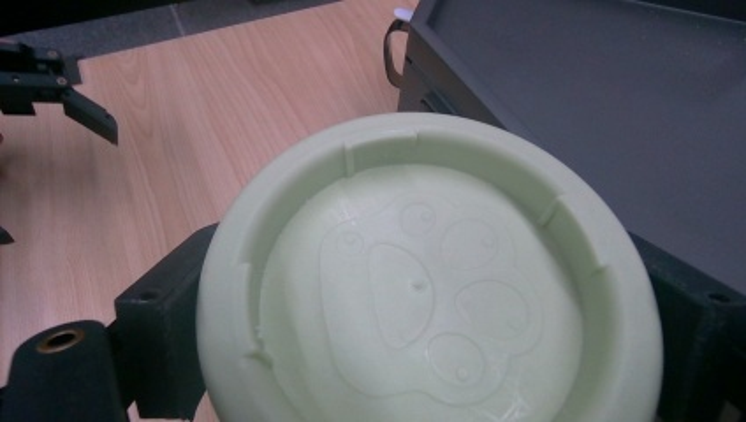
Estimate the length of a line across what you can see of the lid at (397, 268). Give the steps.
True size ≈ 7.5 cm
Endpoints: (204, 268), (643, 268)
Apparent size = 643 − 204 = 439 px
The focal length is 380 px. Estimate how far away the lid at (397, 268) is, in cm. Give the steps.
Distance from the camera = focal length × true size / apparent size = 380 × 7.5 / 439 = 6.5 cm
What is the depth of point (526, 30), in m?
0.249
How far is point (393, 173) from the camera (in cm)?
8.3
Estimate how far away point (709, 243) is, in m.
0.168
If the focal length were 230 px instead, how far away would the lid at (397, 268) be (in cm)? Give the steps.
Distance from the camera = focal length × true size / apparent size = 230 × 7.5 / 439 = 3.9 cm
